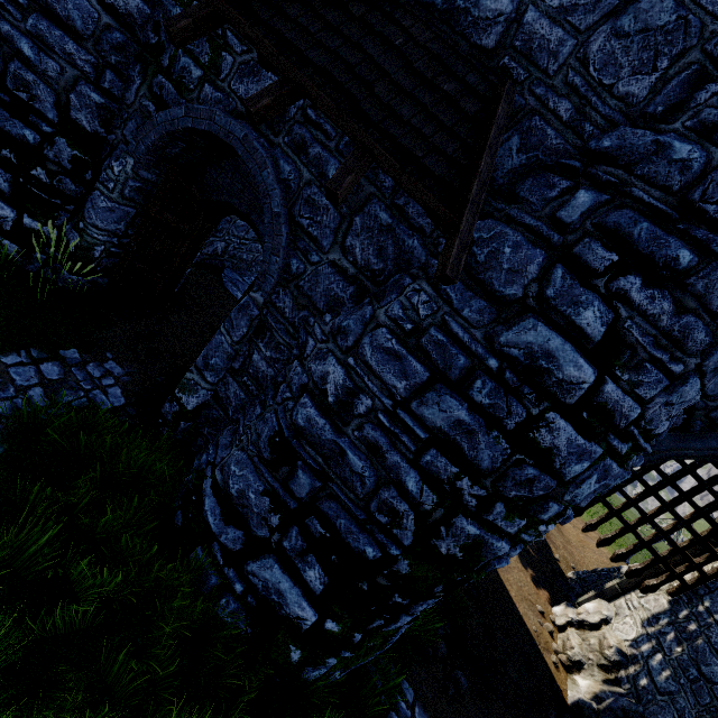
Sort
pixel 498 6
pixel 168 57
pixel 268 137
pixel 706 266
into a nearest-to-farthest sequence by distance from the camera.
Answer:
pixel 706 266
pixel 498 6
pixel 268 137
pixel 168 57

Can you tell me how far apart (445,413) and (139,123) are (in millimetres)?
6187

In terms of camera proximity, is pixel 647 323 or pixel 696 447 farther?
pixel 696 447

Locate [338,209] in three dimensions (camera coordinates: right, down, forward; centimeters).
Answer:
(-26, -189, 452)

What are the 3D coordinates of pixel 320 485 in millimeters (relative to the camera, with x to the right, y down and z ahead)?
(-461, 1504, 4277)

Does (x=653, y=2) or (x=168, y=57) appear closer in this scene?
(x=653, y=2)

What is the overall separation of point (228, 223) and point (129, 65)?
5.02 meters

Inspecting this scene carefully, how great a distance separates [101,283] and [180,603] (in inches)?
224

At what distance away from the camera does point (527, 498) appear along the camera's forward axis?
365 cm

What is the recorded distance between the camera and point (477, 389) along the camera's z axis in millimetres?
3477

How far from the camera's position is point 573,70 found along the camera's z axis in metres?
3.48

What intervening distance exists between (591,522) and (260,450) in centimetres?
960

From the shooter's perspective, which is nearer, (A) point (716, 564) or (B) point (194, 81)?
(B) point (194, 81)

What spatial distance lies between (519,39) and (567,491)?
15.0ft

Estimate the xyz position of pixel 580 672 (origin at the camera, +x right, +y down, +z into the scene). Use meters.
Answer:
(5.76, 8.15, 9.34)

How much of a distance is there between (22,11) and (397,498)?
7989 millimetres

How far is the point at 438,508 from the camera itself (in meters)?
3.76

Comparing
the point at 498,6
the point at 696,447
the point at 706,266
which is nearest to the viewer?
the point at 706,266

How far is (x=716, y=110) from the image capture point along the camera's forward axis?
3045mm

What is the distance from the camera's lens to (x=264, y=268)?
16.2 feet

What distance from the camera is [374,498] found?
156 inches

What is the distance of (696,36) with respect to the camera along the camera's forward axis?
3.14 m

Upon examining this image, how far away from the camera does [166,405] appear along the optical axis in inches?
229
